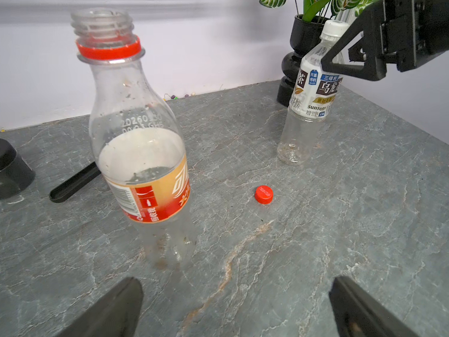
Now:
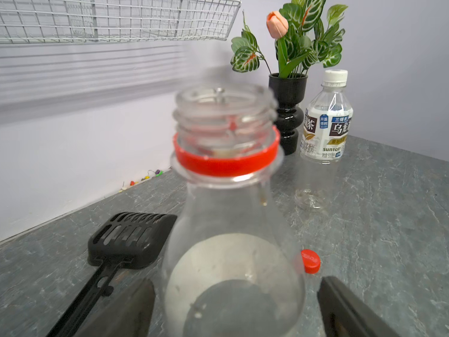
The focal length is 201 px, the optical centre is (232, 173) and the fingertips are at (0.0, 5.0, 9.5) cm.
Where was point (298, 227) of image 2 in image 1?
[270, 170]
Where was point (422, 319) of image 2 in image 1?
[331, 256]
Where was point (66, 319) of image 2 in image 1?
[78, 178]
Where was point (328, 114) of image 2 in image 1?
[319, 70]
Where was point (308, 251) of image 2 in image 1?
[266, 187]
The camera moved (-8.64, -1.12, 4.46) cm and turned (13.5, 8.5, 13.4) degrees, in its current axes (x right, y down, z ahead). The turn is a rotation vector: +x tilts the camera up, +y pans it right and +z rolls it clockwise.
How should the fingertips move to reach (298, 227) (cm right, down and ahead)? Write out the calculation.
Same point in image 1: (270, 170)
Lens distortion: small
Without the rotation = (270, 170) rotated by (-13.5, -8.5, -13.4) degrees = (244, 212)
Shift in x = 244 - 298 = -54 px
Pixels from centre = 244 - 232 = 12 px
Depth = (focal length · move right - pixels from centre · move ahead) / shift = (201 · (-8.64) - 12 · 4.46) / (-54) = (-1736.64 - 53.52) / (-54) = -1790.16 / (-54) = 33.2 cm
Right of the camera ≈ 10.9 cm
Down from the camera ≈ 8.3 cm
Offset = (right, down, depth) - fingertips = (10.9, 8.3, 33.2) - (0.0, 5.0, 9.5) = (10.9, 3.3, 23.7) cm
Between the fingers? no
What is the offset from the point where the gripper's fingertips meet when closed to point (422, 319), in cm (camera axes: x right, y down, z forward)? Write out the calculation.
Same point in image 1: (331, 256)
Lens distortion: small
Without the rotation = (331, 256) rotated by (-13.5, -8.5, -13.4) degrees = (328, 285)
Shift in x = 328 - 422 = -94 px
Pixels from centre = 328 - 232 = 96 px
Depth = (focal length · move right - pixels from centre · move ahead) / shift = (201 · (-8.64) - 96 · 4.46) / (-94) = (-1736.64 - 428.16) / (-94) = -2164.8 / (-94) = 23.0 cm
Right of the camera ≈ 21.9 cm
Down from the camera ≈ 15.6 cm
Offset = (right, down, depth) - fingertips = (21.9, 15.6, 23.0) - (0.0, 5.0, 9.5) = (21.9, 10.6, 13.5) cm
Between the fingers? no
